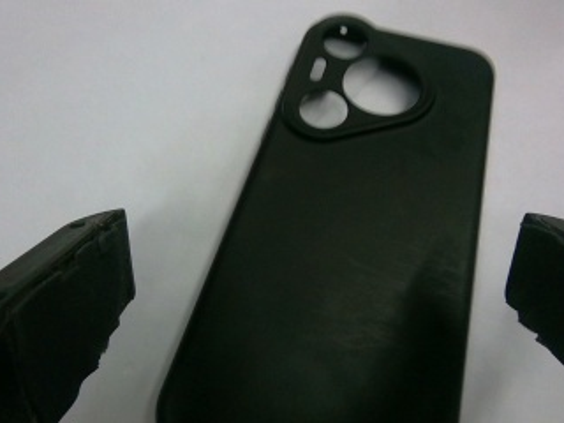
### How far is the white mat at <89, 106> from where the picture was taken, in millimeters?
149

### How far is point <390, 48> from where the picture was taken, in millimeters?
150

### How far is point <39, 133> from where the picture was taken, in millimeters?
144

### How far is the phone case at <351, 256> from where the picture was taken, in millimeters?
114

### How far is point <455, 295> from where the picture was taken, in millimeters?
110

